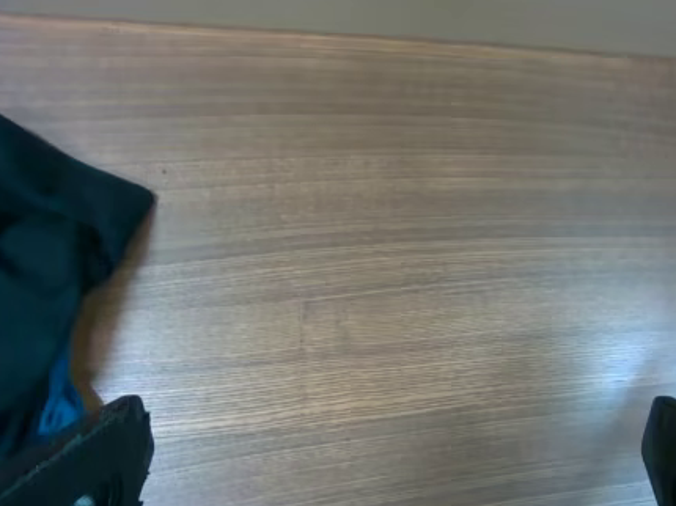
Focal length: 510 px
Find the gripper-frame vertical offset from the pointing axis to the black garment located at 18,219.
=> down 0.070 m
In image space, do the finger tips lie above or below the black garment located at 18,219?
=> below
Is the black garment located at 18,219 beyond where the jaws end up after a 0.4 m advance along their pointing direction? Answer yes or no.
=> no
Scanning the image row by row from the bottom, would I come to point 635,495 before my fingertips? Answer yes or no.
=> yes
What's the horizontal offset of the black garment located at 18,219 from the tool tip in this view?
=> left 0.270 m
